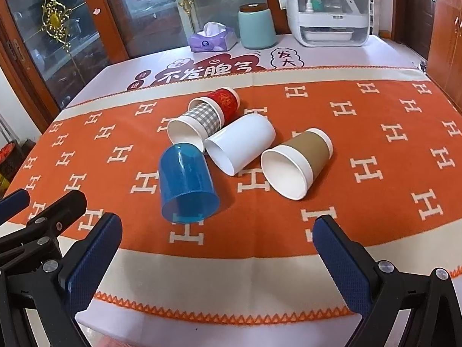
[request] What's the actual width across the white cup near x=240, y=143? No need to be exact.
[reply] 6 centimetres
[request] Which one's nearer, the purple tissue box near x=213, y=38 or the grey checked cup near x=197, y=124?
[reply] the grey checked cup
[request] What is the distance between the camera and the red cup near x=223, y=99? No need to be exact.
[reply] 39 centimetres
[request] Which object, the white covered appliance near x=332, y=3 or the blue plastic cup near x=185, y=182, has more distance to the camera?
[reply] the white covered appliance
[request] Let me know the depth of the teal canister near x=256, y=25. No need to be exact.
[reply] 60 centimetres
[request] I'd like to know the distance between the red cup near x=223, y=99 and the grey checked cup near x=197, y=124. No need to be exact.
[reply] 8 centimetres
